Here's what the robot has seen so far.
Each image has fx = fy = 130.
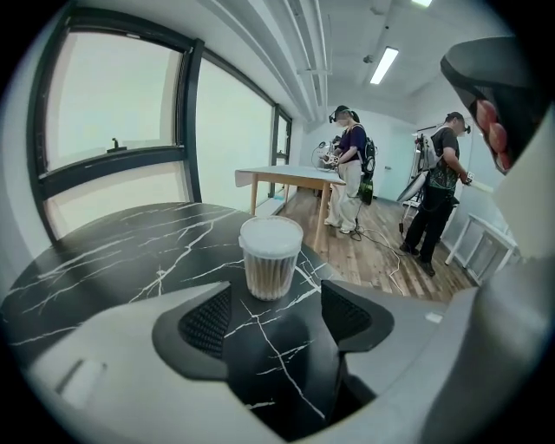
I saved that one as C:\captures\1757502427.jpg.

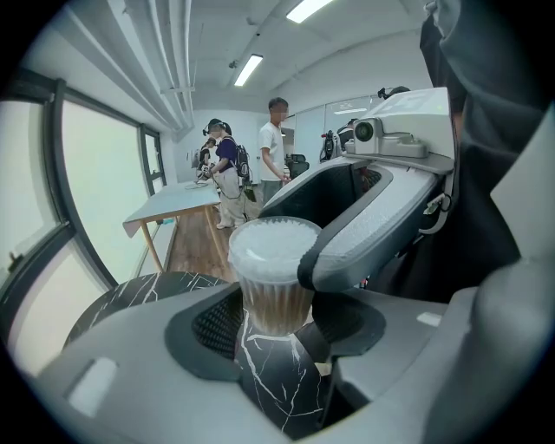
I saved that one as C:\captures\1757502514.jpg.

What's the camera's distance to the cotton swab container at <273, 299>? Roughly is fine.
6 cm
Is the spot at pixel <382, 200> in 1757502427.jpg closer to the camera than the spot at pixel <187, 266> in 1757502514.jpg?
no
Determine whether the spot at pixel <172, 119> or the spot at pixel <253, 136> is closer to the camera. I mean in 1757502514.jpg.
the spot at pixel <172, 119>
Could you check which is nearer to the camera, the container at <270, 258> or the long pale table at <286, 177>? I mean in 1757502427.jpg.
the container
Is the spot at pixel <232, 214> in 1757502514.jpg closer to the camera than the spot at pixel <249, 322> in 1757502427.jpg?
no
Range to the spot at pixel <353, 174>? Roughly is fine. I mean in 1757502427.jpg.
132 cm
